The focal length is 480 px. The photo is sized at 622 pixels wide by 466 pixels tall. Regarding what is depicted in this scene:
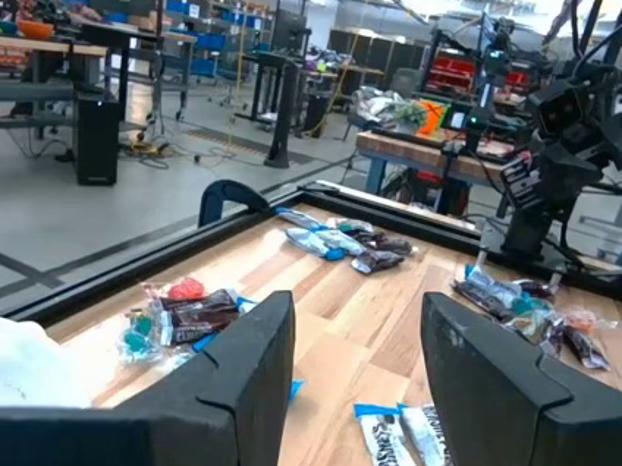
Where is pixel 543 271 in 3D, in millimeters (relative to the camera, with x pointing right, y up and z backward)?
(346, -58, -697)

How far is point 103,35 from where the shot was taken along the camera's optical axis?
12.672 ft

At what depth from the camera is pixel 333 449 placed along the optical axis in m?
0.321

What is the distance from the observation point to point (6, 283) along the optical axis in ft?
6.755

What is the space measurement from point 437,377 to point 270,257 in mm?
506

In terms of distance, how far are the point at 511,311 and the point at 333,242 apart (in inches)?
9.46

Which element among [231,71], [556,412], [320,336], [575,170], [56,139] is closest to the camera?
[556,412]

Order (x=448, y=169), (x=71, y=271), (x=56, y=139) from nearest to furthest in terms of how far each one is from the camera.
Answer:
1. (x=448, y=169)
2. (x=71, y=271)
3. (x=56, y=139)

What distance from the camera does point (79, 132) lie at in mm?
3303

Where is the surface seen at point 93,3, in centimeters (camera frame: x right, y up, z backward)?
(-176.7, 186.6, -386.7)

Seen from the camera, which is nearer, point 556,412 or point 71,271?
point 556,412

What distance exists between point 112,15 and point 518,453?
15.486ft

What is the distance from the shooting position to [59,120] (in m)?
3.554

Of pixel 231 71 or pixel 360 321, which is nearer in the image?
pixel 360 321

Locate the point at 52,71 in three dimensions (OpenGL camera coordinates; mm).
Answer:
(-2020, 1267, -3725)

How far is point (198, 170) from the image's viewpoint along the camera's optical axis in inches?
166.05

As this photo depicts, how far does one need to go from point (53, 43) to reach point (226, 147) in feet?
6.765

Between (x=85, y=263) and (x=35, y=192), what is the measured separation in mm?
1050

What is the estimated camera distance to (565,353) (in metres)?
0.499

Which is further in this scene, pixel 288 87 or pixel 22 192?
pixel 288 87

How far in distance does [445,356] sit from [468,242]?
2.293 ft

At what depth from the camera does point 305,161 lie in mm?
5099

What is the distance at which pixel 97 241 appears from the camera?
263.0cm
